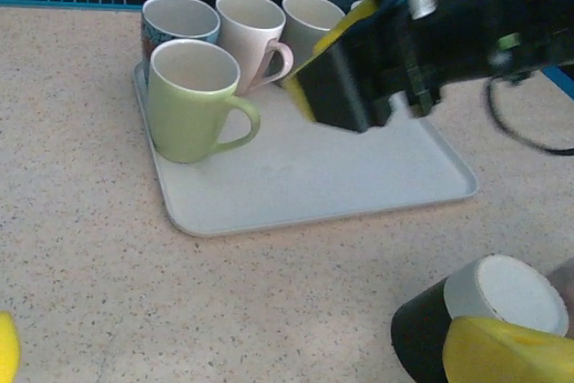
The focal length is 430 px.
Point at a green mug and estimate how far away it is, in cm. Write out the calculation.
Pixel: (195, 77)
Edges: (176, 40), (214, 152)
Size in pixels = √((214 − 176)² + (152 − 40)²) = 118 px
Real size ≈ 11.7 cm
Distance from the camera = focal length × real size / size in pixels = 430 × 11.7 / 118 = 42.6 cm
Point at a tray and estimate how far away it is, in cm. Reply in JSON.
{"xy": [304, 171], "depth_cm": 47.9}
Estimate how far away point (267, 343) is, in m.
0.35
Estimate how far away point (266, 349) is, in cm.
34.3
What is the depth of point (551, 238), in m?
0.49
